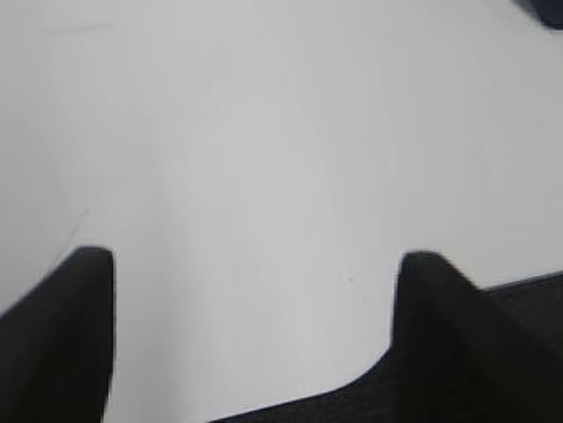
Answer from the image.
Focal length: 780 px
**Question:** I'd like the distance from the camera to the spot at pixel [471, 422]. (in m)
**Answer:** 0.093 m

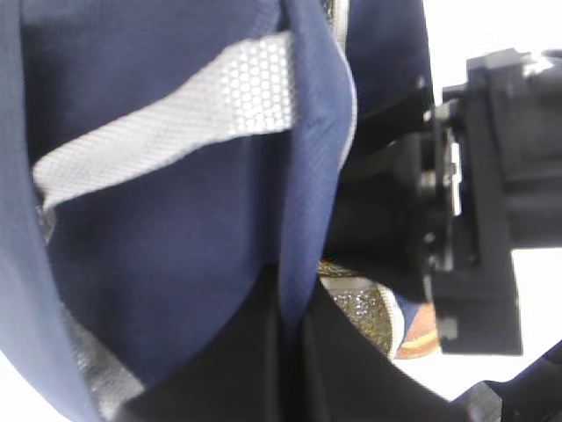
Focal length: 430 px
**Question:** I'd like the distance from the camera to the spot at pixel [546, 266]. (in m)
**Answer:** 0.495 m

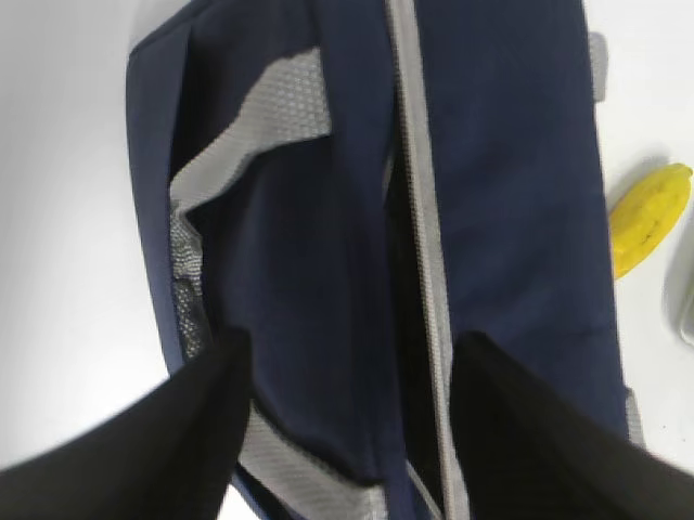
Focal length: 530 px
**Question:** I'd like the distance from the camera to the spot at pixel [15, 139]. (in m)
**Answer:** 0.311 m

